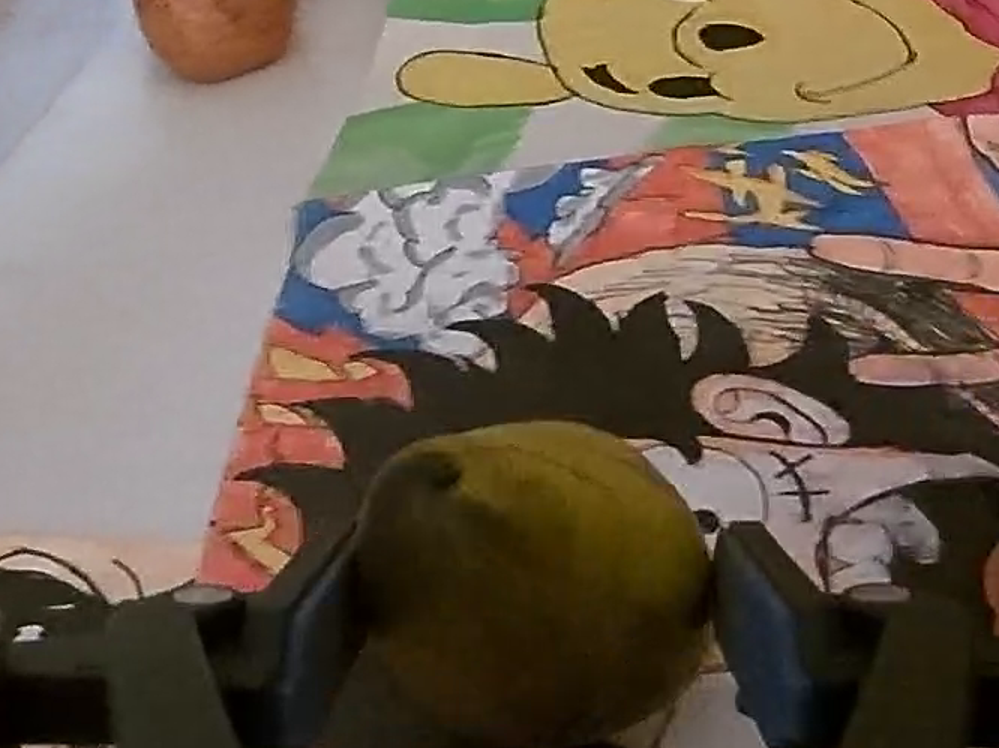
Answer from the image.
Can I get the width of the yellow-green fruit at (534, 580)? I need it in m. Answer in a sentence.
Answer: From the image, the width of the yellow-green fruit at (534, 580) is estimated at 0.045 m.
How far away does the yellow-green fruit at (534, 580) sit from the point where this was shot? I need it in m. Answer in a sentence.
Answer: The z-distance from the camera to the yellow-green fruit at (534, 580) is 0.131 m.
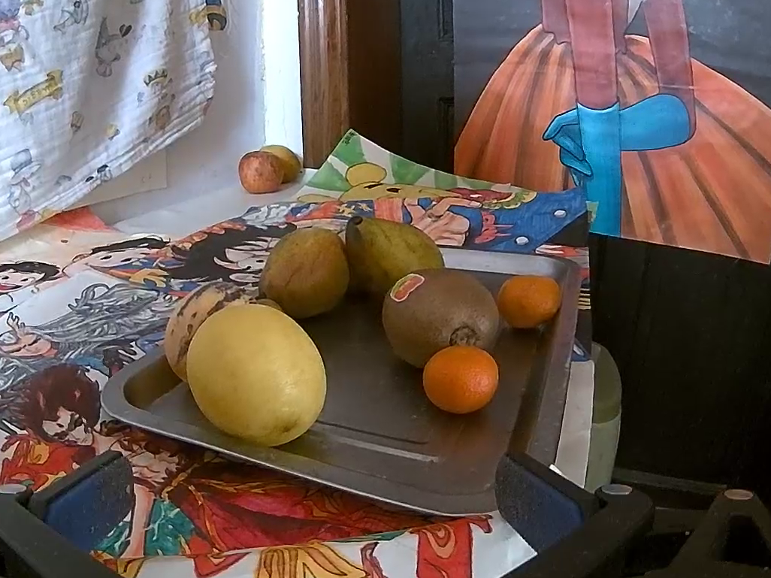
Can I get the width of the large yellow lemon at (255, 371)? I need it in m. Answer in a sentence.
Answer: From the image, the width of the large yellow lemon at (255, 371) is estimated at 0.061 m.
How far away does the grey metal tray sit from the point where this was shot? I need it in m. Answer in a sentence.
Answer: The z-distance from the camera to the grey metal tray is 0.232 m.
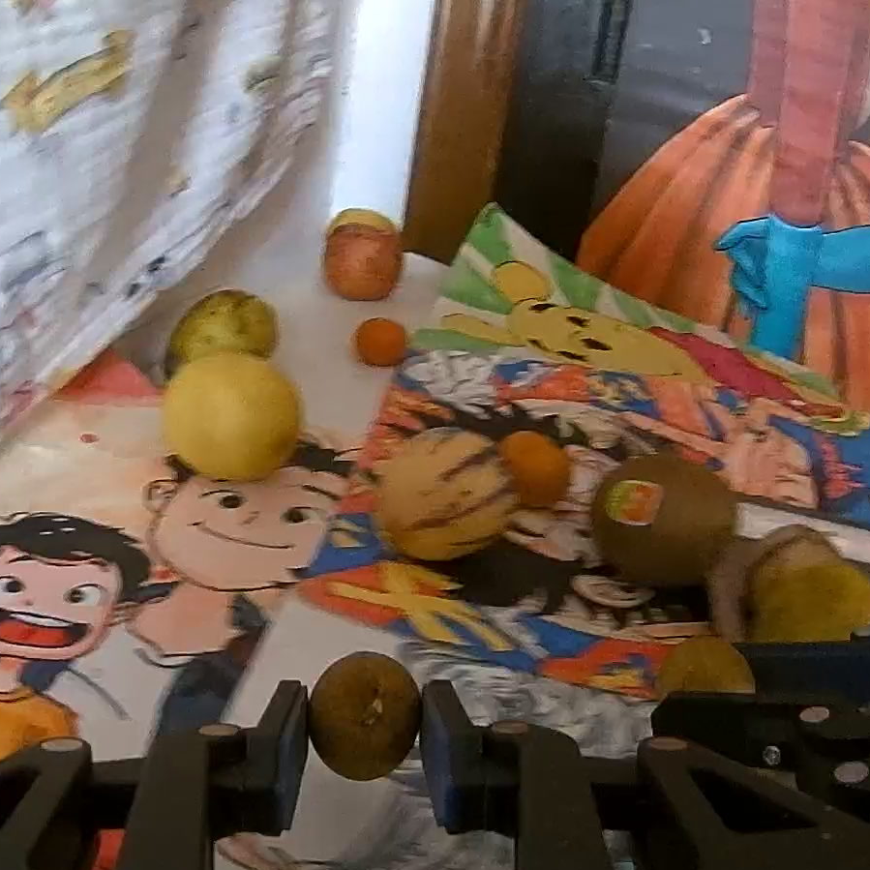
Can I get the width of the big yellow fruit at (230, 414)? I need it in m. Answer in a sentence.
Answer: From the image, the width of the big yellow fruit at (230, 414) is estimated at 0.057 m.
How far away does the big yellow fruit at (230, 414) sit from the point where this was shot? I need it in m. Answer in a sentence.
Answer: The z-distance from the camera to the big yellow fruit at (230, 414) is 0.280 m.
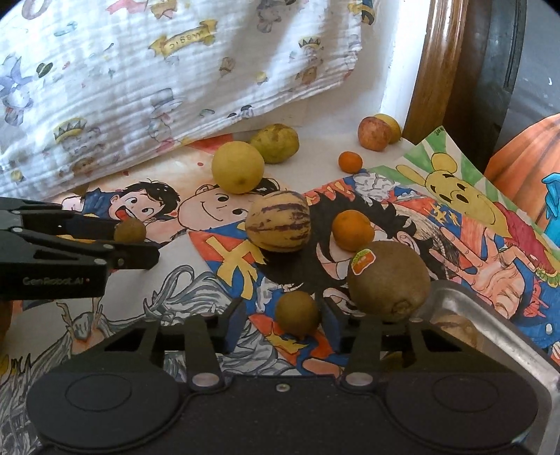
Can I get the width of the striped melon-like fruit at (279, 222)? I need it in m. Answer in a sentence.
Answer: From the image, the width of the striped melon-like fruit at (279, 222) is estimated at 0.049 m.
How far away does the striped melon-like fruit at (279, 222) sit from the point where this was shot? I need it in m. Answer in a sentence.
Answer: The z-distance from the camera to the striped melon-like fruit at (279, 222) is 0.185 m.
